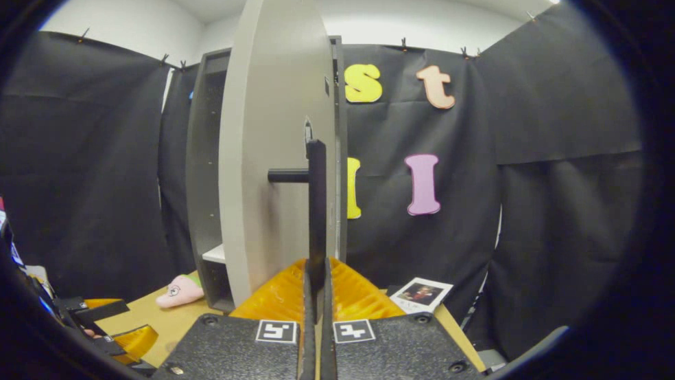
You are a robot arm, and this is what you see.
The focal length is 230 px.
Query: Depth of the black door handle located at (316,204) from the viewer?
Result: Looks like 116 millimeters.
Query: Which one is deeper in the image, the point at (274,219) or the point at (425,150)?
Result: The point at (425,150) is further.
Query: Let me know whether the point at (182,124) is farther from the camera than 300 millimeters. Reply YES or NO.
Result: YES
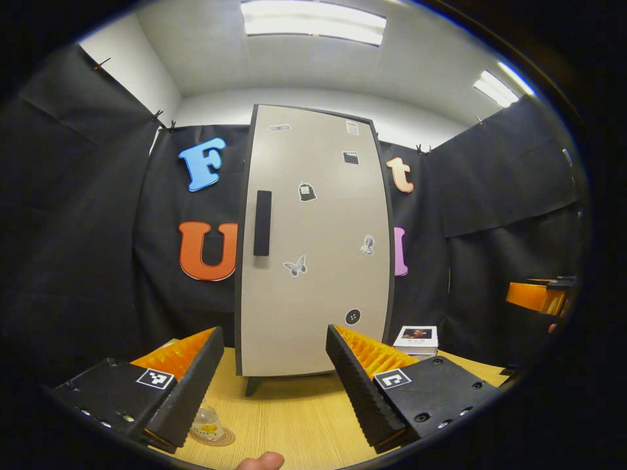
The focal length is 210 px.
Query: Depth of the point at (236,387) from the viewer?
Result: Looks like 459 millimeters.
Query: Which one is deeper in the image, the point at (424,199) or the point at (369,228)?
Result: The point at (424,199) is further.
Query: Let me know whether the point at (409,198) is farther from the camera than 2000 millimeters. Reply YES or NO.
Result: NO
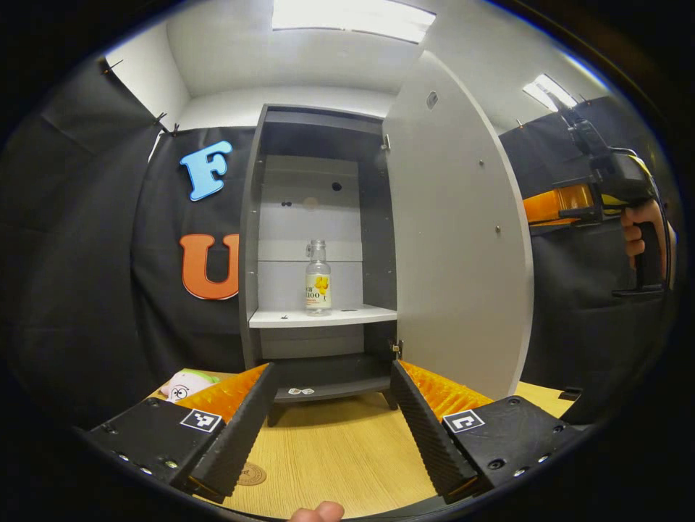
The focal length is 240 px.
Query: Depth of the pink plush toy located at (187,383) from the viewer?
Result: Looks like 464 millimeters.
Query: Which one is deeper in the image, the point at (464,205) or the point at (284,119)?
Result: The point at (284,119) is further.
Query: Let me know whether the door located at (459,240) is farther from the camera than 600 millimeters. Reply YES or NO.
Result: NO
